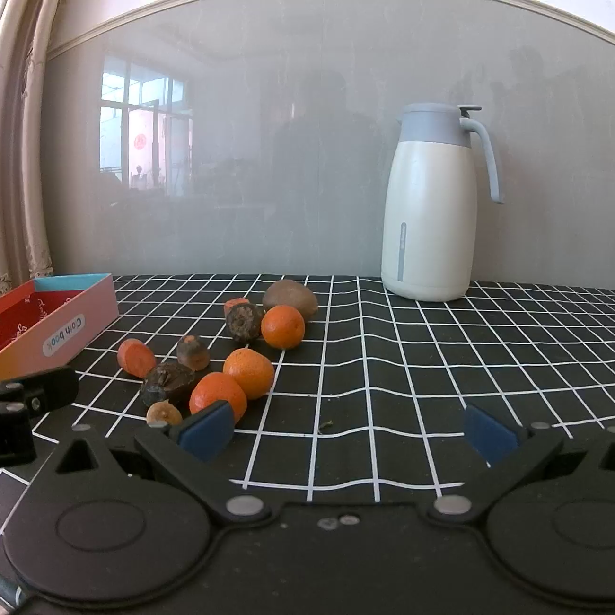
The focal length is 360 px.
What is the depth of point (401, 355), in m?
0.336
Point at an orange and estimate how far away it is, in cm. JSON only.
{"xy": [246, 366], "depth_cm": 24.9}
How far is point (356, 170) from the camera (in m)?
0.519
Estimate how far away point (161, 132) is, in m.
0.487
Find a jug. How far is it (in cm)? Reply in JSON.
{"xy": [430, 208], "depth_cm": 41.5}
